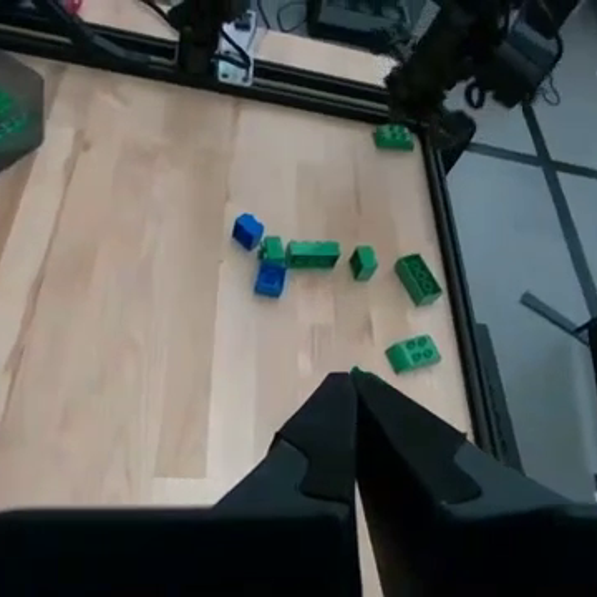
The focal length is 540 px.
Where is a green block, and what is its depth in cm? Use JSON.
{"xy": [413, 271], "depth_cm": 69.1}
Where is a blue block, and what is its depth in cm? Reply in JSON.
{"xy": [247, 232], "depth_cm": 64.6}
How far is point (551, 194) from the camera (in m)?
2.32
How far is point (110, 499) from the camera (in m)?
0.48
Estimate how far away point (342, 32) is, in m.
2.53
